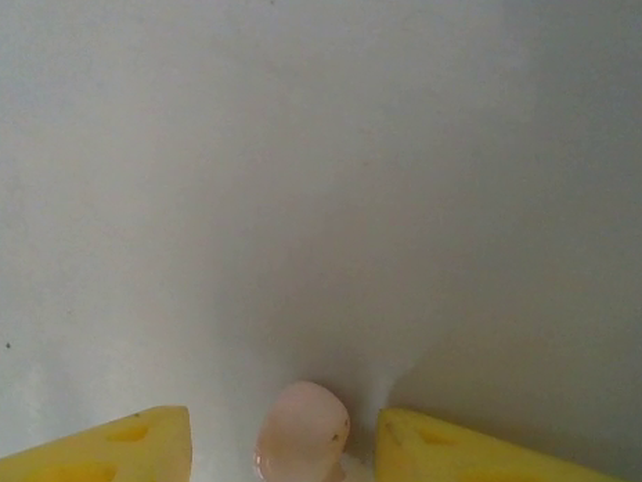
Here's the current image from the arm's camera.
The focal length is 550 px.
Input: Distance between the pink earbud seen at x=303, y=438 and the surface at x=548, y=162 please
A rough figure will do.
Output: ~5 centimetres.
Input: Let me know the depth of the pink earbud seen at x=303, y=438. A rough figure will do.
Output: ~9 centimetres.
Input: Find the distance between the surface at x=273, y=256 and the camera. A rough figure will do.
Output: ~9 centimetres.
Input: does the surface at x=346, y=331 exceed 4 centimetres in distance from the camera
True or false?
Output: True.
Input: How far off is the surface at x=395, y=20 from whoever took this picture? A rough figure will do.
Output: ~7 centimetres.
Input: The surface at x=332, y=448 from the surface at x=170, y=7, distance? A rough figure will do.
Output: ~7 centimetres.
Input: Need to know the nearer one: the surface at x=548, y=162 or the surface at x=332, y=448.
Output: The surface at x=548, y=162.
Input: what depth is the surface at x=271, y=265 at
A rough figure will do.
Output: ~9 centimetres.
